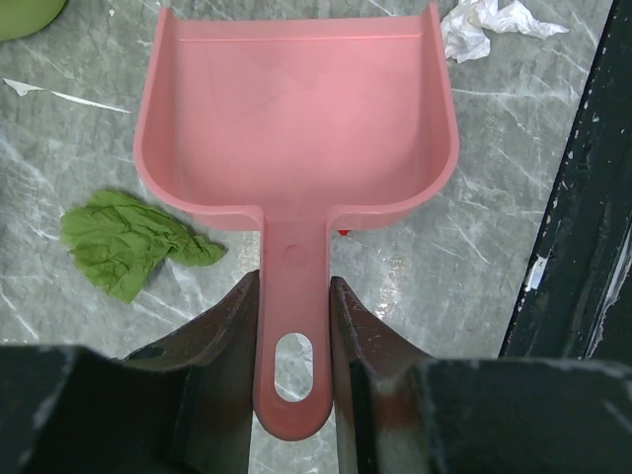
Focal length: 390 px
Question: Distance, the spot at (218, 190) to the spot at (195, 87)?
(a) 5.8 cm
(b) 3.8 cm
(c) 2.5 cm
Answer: a

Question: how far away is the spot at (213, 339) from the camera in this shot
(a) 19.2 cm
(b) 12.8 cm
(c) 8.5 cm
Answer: c

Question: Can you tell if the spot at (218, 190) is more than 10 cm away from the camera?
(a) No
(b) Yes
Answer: b

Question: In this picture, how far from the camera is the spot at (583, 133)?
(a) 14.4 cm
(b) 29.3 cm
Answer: b

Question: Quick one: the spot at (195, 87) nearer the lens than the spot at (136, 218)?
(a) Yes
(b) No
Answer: a

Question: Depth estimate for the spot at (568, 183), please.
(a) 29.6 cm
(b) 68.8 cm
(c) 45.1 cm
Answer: a

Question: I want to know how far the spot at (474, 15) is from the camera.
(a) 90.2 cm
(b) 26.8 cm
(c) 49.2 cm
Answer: b

